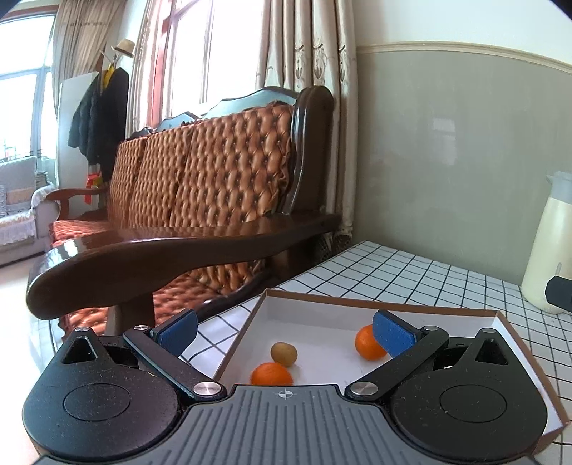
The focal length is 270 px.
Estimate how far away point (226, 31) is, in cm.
102.6
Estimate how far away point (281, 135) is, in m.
0.616
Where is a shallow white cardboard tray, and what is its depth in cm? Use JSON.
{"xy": [322, 327], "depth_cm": 32.8}
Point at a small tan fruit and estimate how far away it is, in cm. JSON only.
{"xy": [285, 354], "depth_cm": 25.8}
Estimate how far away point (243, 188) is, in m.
0.679
